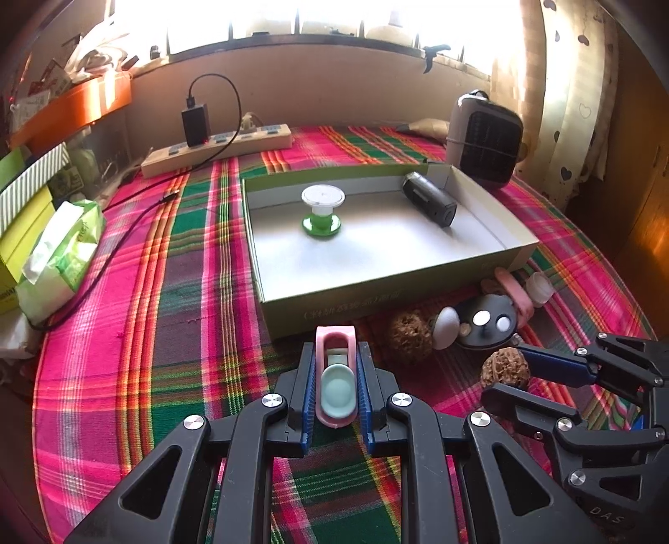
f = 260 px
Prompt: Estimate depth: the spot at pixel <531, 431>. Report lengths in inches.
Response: roughly 2.9 in

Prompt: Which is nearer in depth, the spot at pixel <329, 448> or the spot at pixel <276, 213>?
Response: the spot at pixel <329, 448>

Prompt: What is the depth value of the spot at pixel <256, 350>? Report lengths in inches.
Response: roughly 5.6 in

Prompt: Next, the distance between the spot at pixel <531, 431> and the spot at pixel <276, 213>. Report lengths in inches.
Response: roughly 9.7 in

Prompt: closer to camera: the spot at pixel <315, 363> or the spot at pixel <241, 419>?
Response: the spot at pixel <241, 419>

